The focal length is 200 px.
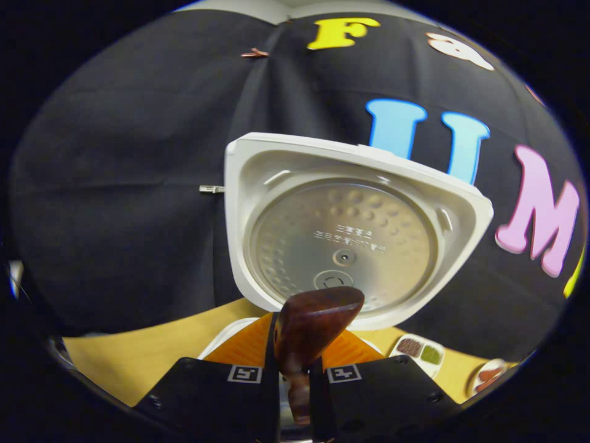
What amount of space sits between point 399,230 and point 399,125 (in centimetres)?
37.5

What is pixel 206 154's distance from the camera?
51.6 centimetres

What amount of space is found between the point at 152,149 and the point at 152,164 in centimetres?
5.8

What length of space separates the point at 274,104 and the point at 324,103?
131mm

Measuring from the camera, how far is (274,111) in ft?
1.439

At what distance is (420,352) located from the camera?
0.937ft

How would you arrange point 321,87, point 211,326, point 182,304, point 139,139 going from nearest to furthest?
point 211,326
point 321,87
point 139,139
point 182,304

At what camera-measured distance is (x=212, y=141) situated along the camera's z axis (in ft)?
1.645

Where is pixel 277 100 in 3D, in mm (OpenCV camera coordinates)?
(-45, -360, 424)

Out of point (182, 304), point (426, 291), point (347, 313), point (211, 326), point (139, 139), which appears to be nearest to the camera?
point (347, 313)

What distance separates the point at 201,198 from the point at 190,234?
0.148 metres

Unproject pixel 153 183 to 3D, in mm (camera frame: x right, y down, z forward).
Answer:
(-467, -148, 519)

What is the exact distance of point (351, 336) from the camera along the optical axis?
93 millimetres

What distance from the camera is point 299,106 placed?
0.423 m

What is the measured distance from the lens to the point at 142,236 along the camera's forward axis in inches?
20.46

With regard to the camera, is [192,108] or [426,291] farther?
[192,108]

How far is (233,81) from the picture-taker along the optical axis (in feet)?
1.377

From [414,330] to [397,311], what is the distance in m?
0.449

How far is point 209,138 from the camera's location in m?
0.499

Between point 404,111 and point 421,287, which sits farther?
point 404,111

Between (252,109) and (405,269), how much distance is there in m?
0.540

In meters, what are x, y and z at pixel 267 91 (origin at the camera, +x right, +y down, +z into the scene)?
(-0.072, -0.398, 0.420)

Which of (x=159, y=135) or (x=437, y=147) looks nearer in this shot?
(x=437, y=147)
